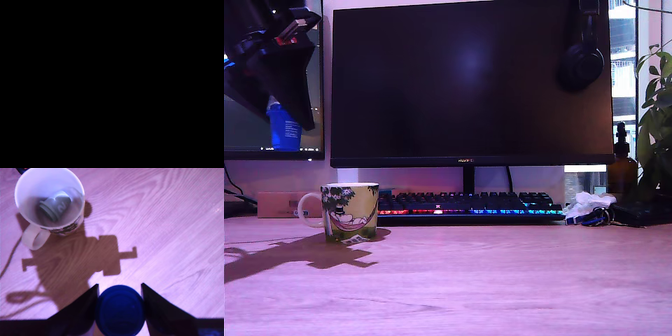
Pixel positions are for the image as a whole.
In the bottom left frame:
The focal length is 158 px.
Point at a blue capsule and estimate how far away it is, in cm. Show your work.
Location: (119, 309)
Endpoints: (95, 310), (144, 310)
Size in the image = 144 − 95 = 49 px
Real size ≈ 3.1 cm
Distance = focal length × real size ÷ size in the image = 158 × 3.1 ÷ 49 = 10.0 cm
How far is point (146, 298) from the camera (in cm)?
10.4
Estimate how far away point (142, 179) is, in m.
0.297
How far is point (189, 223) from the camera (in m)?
0.304
